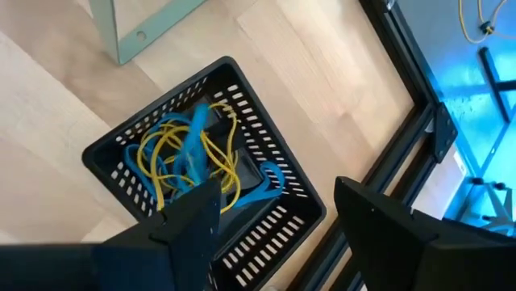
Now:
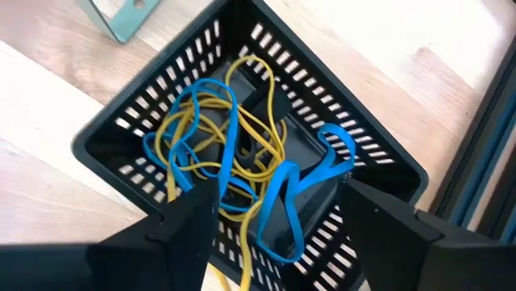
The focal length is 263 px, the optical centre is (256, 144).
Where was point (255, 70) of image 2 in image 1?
[224, 109]
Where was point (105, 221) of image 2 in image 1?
[74, 208]
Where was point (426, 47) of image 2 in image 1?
[347, 113]
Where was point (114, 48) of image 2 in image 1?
[112, 67]
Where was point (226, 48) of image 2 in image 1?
[205, 88]
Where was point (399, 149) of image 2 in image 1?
[311, 189]
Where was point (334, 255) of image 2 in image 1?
[255, 257]
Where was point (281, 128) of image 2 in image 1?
[234, 156]
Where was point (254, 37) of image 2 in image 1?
[229, 90]
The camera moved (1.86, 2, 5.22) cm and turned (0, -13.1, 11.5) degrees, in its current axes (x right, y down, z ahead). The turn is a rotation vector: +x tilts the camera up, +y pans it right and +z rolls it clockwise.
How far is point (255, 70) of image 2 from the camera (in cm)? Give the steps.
Same point in image 1: (224, 109)
Lens distortion: small
With the camera's turn undone = (224, 109) rotated by (0, 13.1, -11.5) degrees = (278, 110)
Shift in y = 110 - 70 = 40 px
Pixels from centre = 110 - 144 = -34 px
Depth = (focal length * move down - pixels from centre * move ahead) / shift = (263 * 2 - (-34) * 5.22) / 40 = (526 - (-177.48)) / 40 = 703.48 / 40 = 17.6 cm
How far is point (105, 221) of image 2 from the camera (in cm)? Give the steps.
Same point in image 1: (74, 208)
Lens distortion: small
With the camera's turn undone = (74, 208) rotated by (0, 13.1, -11.5) degrees = (165, 226)
Shift in x = 165 - 105 = 60 px
Pixels from centre = 165 - 256 = -91 px
Depth = (focal length * move right - pixels from centre * move ahead) / shift = (263 * 1.86 - (-91) * 5.22) / 60 = (489.18 - (-475.02)) / 60 = 964.2 / 60 = 16.1 cm
